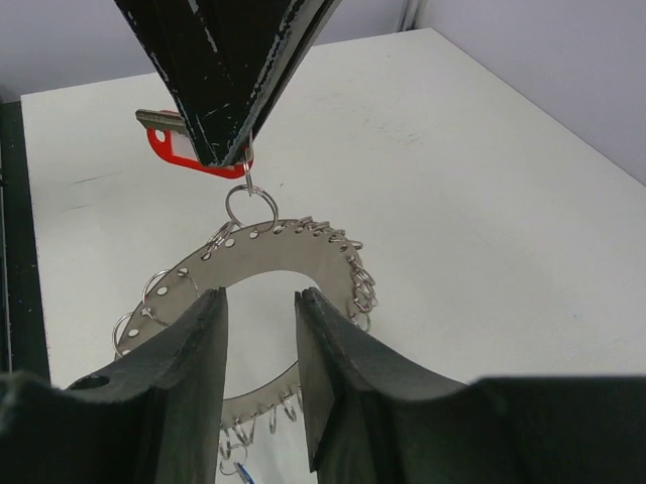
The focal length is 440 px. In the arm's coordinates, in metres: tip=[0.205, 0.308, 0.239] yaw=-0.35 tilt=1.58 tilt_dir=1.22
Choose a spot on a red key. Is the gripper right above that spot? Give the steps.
Red key: at (174, 141)
Going straight down, the gripper lands at: (256, 466)
Gap right in the picture ~ -0.036 m
Gap up in the picture ~ 0.064 m
Picture right, in the arm's axes = (cos(yaw), sin(yaw)) = (cos(-0.35), sin(-0.35)) = (0.939, -0.343)
Picture up, in the arm's axes = (-sin(yaw), cos(yaw)) = (0.343, 0.939)
Move = gap right * picture right + gap up * picture up = -0.036 * (0.939, -0.343) + 0.064 * (0.343, 0.939) = (-0.012, 0.072) m
Goal = tip + move = (0.205, 0.308) + (-0.012, 0.072) = (0.193, 0.380) m
Length of the move = sqrt((-0.012)**2 + 0.072**2) = 0.073 m
Lined up (within 0.02 m)? 0.073 >= 0.02, so no
